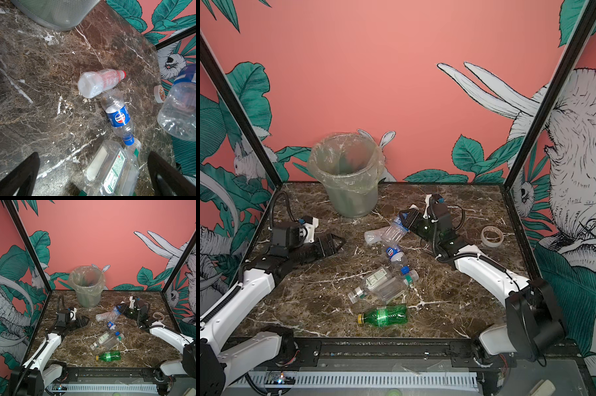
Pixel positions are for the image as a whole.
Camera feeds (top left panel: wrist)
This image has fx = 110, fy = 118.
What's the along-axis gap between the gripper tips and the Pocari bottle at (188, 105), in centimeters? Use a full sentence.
The forward offset of the Pocari bottle at (188, 105) from the gripper's fingertips along the gripper's pointing direction is 8.3 cm.

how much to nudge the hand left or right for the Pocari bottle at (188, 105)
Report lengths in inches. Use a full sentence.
The side offset from the fingertips to the Pocari bottle at (188, 105) works out to 5.9 in right.

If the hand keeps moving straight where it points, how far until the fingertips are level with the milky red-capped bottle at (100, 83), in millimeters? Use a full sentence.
The forward distance from the fingertips along the approach axis to the milky red-capped bottle at (100, 83) is 168 mm.

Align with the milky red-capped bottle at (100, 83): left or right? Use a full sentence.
To line up with the milky red-capped bottle at (100, 83), the gripper must shift right.

